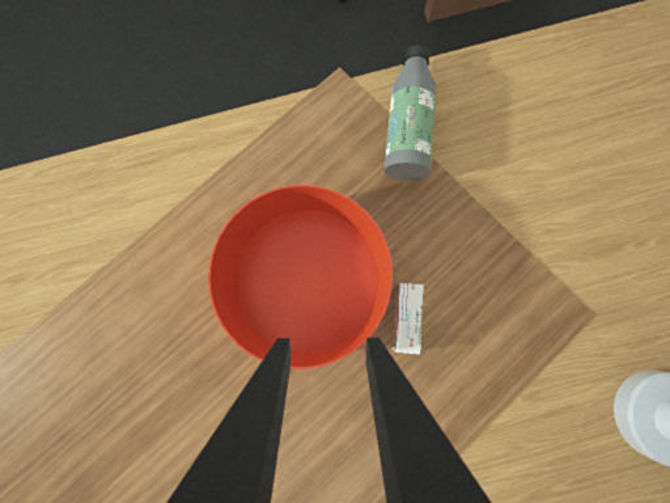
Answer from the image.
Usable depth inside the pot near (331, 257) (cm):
6.8
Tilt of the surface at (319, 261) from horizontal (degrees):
0
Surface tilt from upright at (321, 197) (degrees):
3
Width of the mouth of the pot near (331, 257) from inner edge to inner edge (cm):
17.1
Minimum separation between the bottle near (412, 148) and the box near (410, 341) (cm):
12.4
